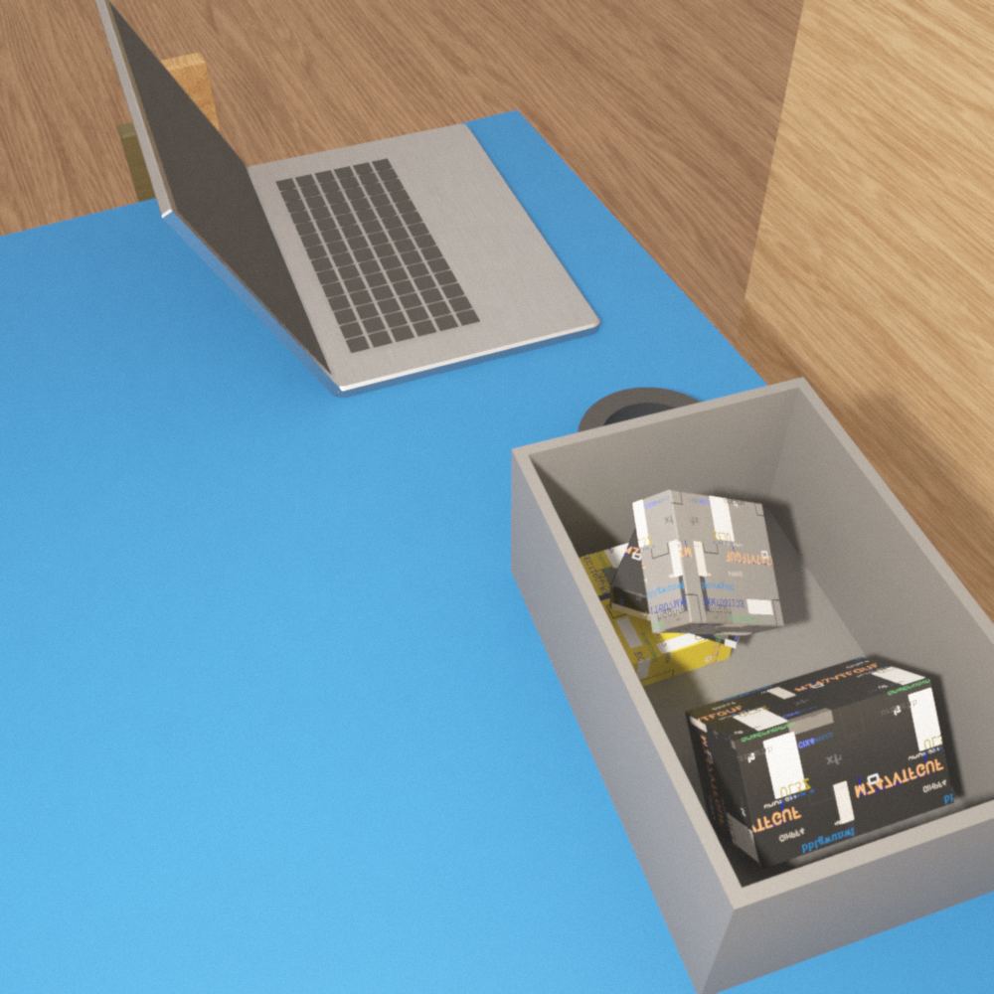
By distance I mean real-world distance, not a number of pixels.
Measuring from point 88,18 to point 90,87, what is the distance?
1.299 ft

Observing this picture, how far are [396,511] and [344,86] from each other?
7.743 ft

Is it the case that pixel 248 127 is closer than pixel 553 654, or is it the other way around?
pixel 553 654

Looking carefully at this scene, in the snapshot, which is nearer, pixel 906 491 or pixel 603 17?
pixel 906 491

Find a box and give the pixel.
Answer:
(707,565)

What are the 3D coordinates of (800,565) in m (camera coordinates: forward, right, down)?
(0.779, 0.209, 0.047)

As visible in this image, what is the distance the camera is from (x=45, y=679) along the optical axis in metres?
0.724

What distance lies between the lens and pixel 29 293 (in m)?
0.986

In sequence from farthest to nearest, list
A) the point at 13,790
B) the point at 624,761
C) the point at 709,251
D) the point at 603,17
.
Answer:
the point at 603,17
the point at 709,251
the point at 13,790
the point at 624,761

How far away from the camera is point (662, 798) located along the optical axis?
56.6 centimetres

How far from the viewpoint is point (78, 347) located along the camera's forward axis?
93.8cm

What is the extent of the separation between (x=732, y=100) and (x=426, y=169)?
1.993 metres

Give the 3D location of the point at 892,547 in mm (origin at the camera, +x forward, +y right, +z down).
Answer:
(666, 232, 30)

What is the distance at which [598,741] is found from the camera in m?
0.661

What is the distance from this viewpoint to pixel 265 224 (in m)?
1.001

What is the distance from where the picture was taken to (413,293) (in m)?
0.962

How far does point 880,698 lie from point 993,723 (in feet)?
0.227

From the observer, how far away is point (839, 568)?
0.733 meters
